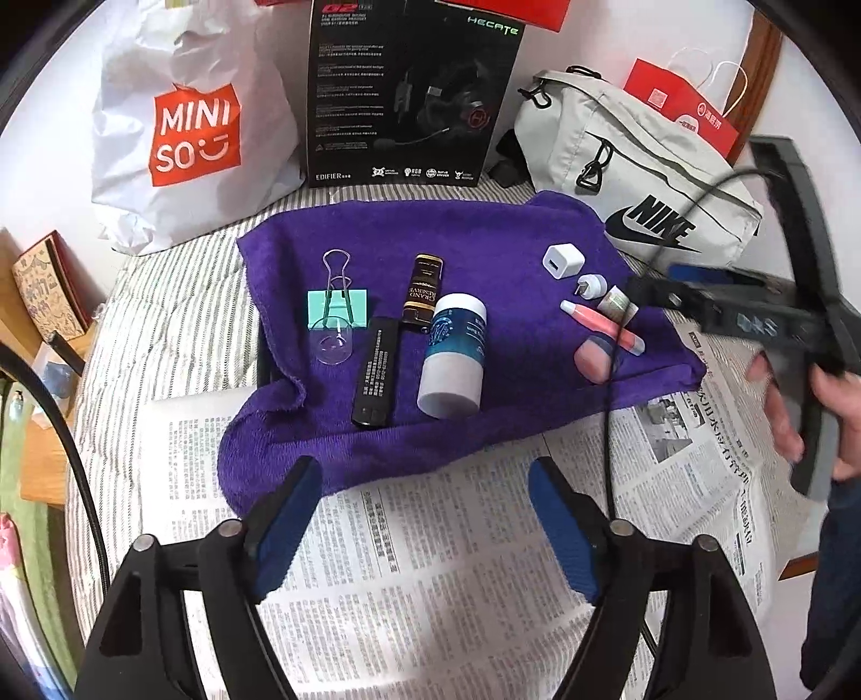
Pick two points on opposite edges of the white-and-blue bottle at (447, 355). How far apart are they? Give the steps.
Real size ≈ 3.5 cm
Opposite edges: (425, 353), (484, 360)
Size in the image = √((484 − 425)² + (360 − 353)²) = 59 px
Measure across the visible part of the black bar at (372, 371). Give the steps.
Real size ≈ 2.1 cm
Opposite edges: (361, 369), (395, 376)
Size in the image = √((395 − 361)² + (376 − 369)²) = 35 px
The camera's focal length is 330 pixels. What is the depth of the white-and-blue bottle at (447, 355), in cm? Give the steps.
Distance from the camera = focal length × real size / size in the image = 330 × 3.5 / 59 = 19.6 cm
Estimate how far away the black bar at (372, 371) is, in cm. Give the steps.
Distance from the camera = focal length × real size / size in the image = 330 × 2.1 / 35 = 19.8 cm
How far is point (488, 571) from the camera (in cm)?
16.1
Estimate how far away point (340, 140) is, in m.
0.28
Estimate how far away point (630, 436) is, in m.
0.22
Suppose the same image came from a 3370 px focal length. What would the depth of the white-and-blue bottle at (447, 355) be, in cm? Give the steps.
Distance from the camera = focal length × real size / size in the image = 3370 × 3.5 / 59 = 199.9 cm
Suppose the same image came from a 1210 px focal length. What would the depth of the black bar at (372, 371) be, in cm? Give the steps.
Distance from the camera = focal length × real size / size in the image = 1210 × 2.1 / 35 = 72.6 cm
